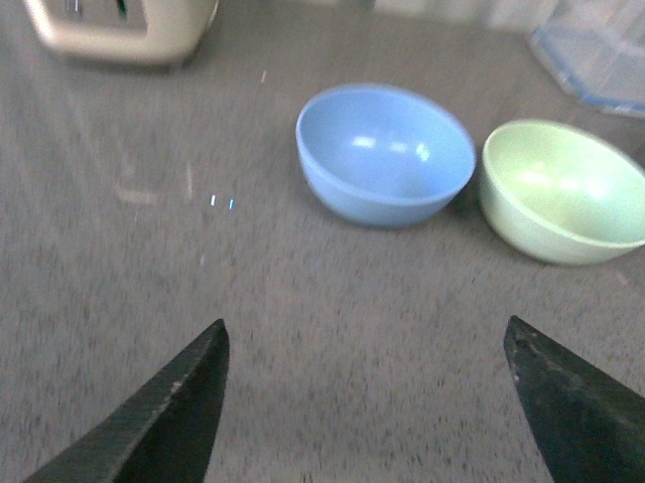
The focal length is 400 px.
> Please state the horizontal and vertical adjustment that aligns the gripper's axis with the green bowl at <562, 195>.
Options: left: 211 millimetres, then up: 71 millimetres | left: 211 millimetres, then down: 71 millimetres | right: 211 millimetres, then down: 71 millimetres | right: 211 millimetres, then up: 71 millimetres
right: 211 millimetres, then down: 71 millimetres
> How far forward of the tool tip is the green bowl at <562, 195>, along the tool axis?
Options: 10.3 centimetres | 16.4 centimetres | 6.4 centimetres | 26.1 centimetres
26.1 centimetres
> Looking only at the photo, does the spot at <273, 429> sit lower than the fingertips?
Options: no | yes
yes
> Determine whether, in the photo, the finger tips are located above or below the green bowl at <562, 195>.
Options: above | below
below
